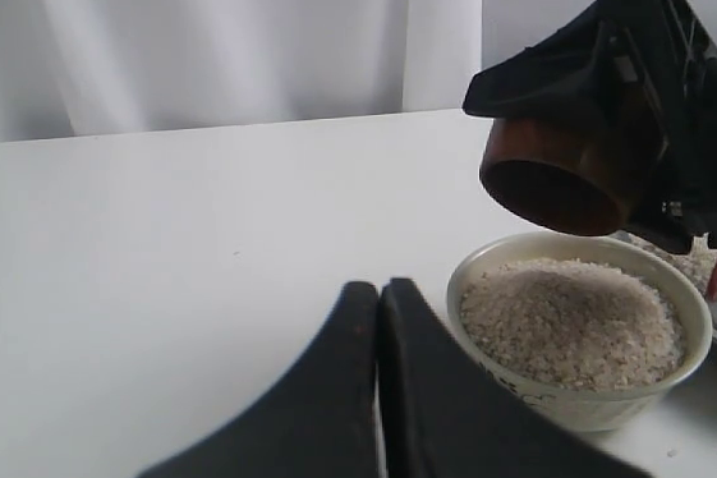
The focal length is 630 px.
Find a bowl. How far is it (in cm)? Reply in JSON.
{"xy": [575, 409], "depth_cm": 28.2}
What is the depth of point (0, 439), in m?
0.347
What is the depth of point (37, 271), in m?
0.485
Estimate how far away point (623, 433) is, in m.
0.315
